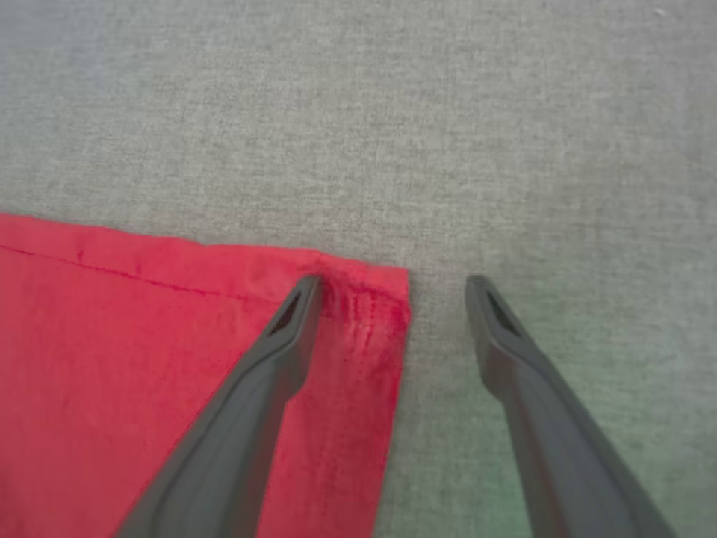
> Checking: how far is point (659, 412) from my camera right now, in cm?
Around 8.8 centimeters
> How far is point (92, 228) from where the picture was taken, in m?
Around 0.132 meters
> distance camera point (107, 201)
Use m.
Around 0.135 meters
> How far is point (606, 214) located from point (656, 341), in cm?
Around 3.8 centimeters
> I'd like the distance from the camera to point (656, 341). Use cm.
Around 9.1 centimeters
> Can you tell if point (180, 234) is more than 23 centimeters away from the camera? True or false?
False
